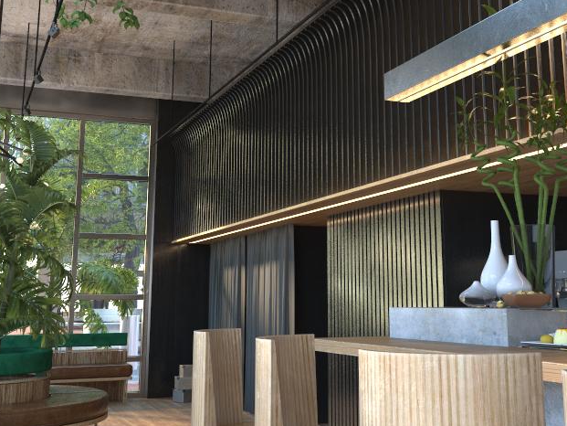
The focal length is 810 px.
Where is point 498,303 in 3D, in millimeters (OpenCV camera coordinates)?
(906, 380, 3423)

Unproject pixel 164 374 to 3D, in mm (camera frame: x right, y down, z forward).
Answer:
(-1567, 2126, 11216)

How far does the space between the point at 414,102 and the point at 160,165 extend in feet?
22.0

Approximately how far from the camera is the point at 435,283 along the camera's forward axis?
233 inches

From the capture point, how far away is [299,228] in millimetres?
8770

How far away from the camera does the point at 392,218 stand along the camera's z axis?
21.6 ft

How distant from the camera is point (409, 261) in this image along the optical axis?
6.29 m

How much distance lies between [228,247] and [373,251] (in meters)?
3.92

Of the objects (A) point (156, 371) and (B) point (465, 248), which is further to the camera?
(A) point (156, 371)

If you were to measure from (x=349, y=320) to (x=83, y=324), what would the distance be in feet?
16.6

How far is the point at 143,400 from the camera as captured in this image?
10.8 metres

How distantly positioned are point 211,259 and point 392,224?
516cm

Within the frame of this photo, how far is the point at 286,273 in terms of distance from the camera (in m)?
8.60

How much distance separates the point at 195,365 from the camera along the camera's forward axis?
344cm

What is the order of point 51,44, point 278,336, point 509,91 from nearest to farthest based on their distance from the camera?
point 278,336, point 509,91, point 51,44

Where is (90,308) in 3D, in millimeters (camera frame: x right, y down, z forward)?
(-2559, 1253, 11182)

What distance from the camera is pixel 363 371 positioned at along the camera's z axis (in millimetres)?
2046

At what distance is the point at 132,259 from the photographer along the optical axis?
11431mm

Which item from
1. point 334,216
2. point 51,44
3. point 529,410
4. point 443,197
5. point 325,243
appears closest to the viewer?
point 529,410

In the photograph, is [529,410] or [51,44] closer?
[529,410]

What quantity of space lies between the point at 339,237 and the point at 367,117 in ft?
6.04

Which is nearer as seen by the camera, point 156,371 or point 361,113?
point 361,113

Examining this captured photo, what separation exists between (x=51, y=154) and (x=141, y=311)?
420cm
